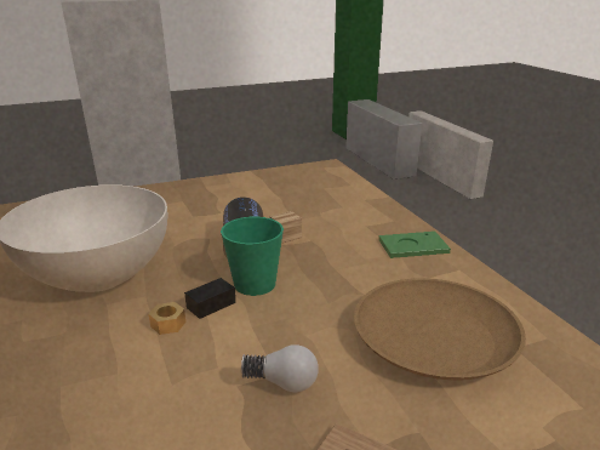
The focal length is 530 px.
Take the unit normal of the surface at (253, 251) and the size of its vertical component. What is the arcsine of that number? 8°
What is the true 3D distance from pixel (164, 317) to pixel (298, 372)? 21cm
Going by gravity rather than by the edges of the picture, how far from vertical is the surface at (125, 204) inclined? 17°
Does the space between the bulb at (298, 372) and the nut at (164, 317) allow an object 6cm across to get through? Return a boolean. true
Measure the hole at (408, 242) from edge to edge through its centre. 3cm
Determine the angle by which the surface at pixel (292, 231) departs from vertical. 0°
